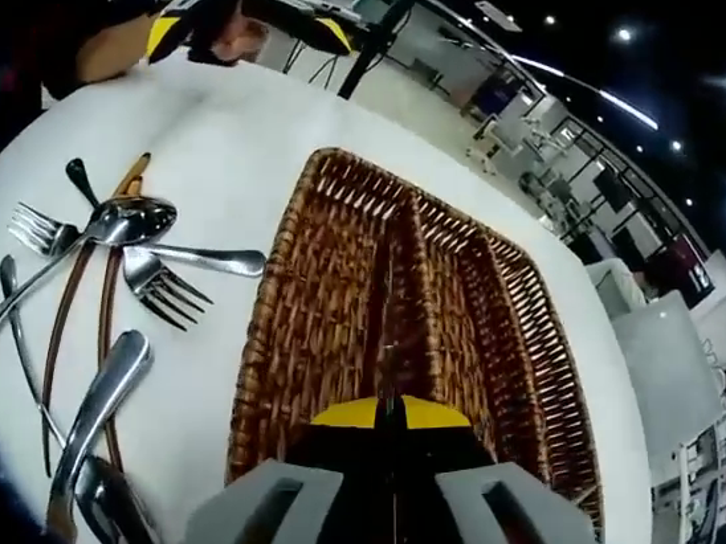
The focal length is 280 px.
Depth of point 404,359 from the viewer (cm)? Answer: 14.9
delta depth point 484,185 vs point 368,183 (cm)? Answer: 28.7
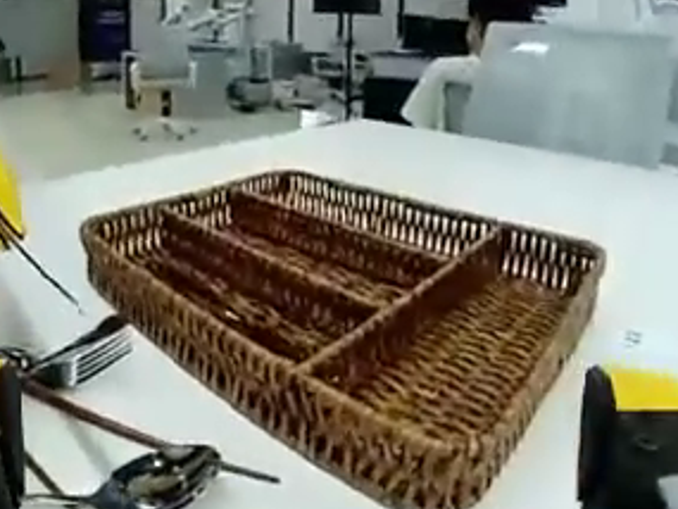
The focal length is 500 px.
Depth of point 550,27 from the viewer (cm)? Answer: 93.4
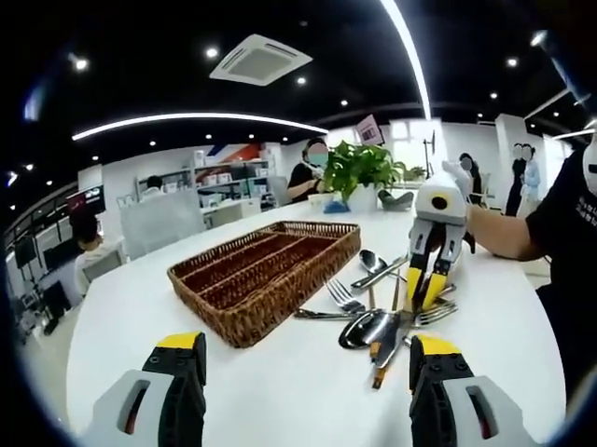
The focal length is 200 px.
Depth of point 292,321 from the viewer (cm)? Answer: 22.5
